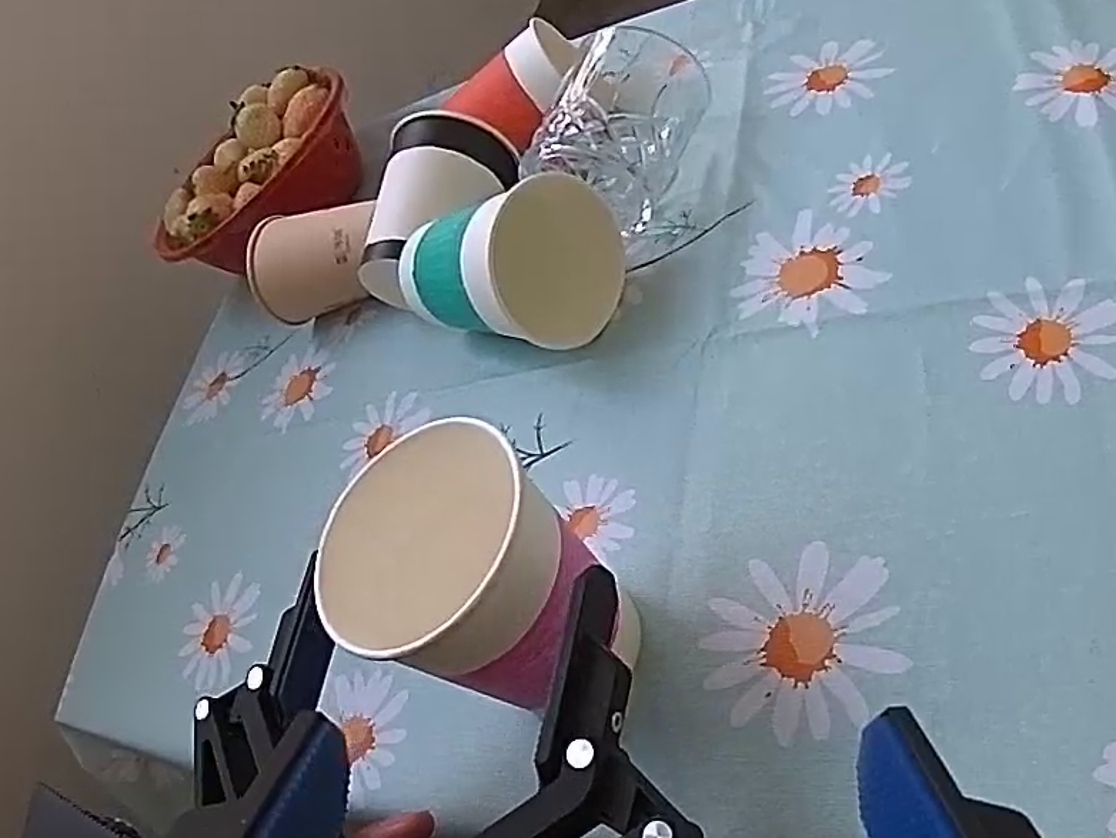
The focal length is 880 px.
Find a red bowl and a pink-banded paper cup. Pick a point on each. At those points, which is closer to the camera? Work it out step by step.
Red bowl: pixel (324, 173), depth ≈ 55.3 cm
Pink-banded paper cup: pixel (451, 571), depth ≈ 24.3 cm
Comparison: 24.3 < 55.3
Answer: pink-banded paper cup
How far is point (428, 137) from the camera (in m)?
0.433
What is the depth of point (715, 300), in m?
0.361
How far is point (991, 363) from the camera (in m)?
0.279
